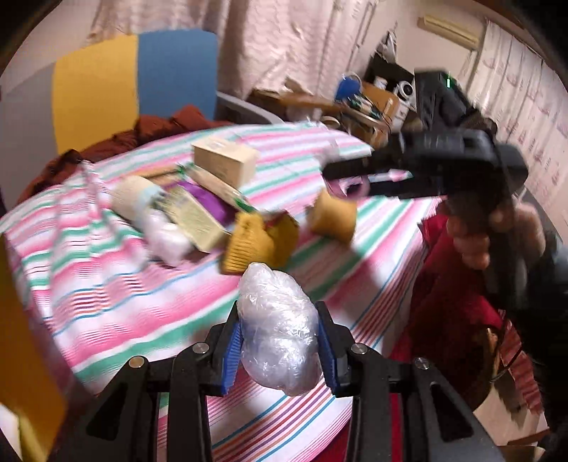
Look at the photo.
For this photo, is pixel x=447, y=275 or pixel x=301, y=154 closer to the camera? pixel x=447, y=275
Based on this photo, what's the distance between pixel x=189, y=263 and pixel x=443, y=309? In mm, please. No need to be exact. about 253 millimetres
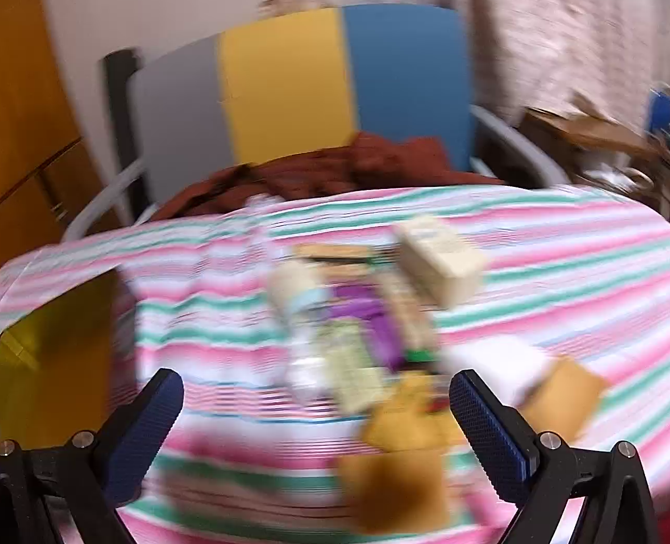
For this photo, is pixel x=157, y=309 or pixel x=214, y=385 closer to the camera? pixel x=214, y=385
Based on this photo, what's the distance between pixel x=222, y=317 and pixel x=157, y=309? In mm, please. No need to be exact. about 105 millimetres
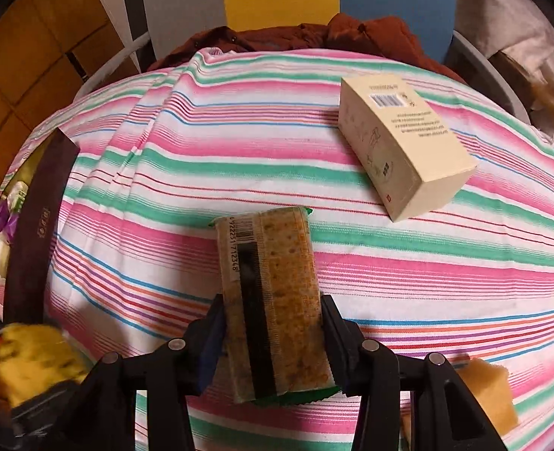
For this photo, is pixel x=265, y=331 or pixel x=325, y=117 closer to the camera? pixel x=265, y=331
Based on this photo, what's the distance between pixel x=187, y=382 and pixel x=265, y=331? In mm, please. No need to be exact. about 50 millimetres
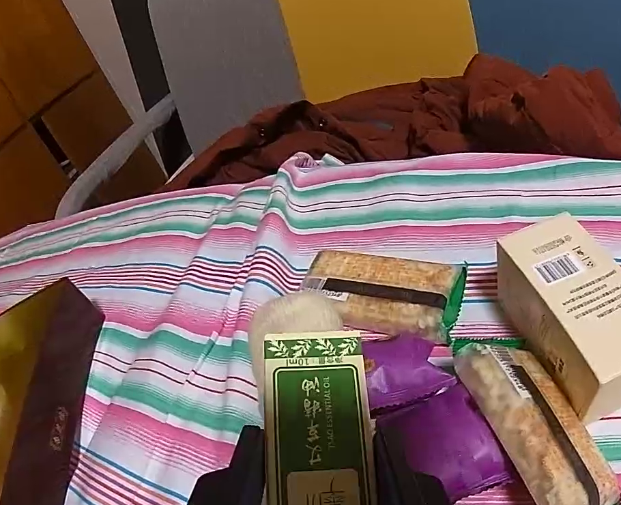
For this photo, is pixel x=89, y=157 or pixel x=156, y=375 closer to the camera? pixel x=156, y=375
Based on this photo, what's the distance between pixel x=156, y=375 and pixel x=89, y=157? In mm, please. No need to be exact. about 1334 millimetres
